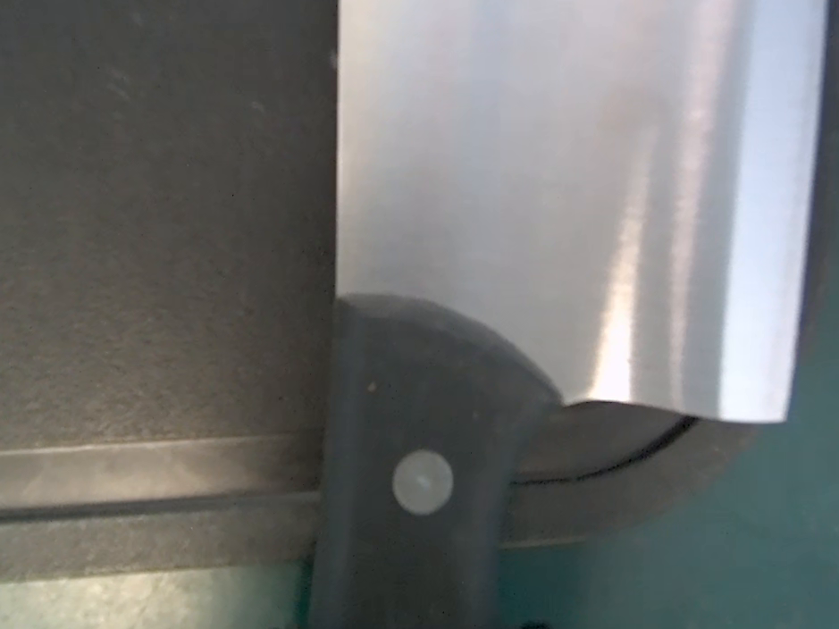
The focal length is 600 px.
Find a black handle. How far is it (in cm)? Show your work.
Pixel: (442, 401)
Opposite edges: (311, 592), (497, 610)
Span in the image = √((497 − 311)² + (610 − 592)²) = 187 px
Physical span ≈ 2.6 cm
Depth = focal length × physical span ÷ span in the image = 600 × 2.6 ÷ 187 = 8.3 cm
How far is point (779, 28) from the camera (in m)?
0.090
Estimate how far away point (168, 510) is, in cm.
9.7
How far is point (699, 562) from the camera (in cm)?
10.5
